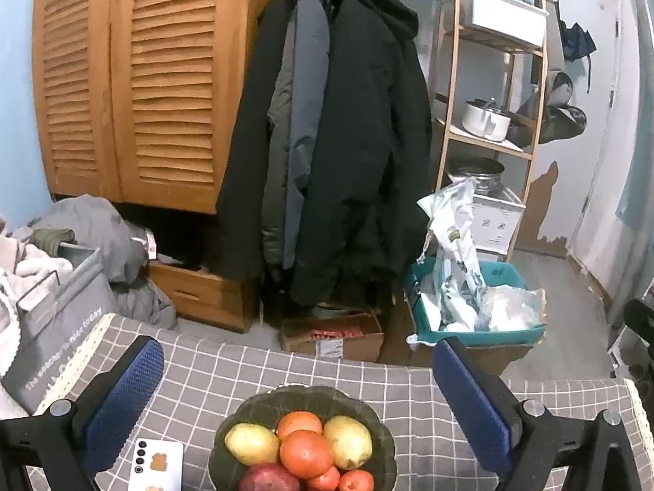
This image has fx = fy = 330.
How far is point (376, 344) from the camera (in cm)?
86.6
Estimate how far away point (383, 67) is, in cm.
57.8
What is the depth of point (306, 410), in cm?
44.1
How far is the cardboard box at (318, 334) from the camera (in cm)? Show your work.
True size ≈ 29.7 cm
Edge pixels: (280, 332), (383, 338)
Size in pixels = √((383 − 280)² + (338 − 332)²) = 103 px
Depth = focal length × true size ÷ size in pixels = 330 × 29.7 ÷ 103 = 95.2 cm
